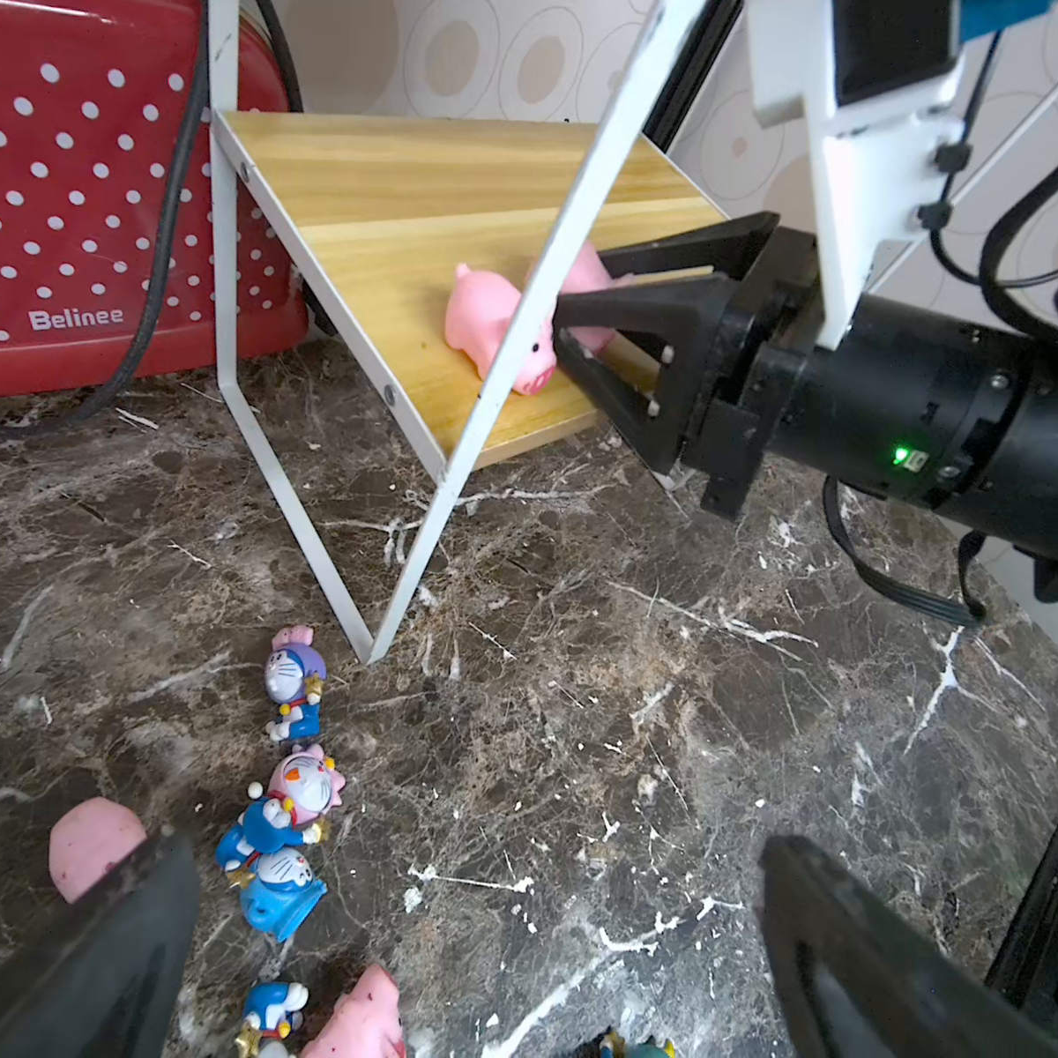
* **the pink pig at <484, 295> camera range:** 0.215 m
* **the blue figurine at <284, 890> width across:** 0.027 m
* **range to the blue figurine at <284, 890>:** 0.237 m
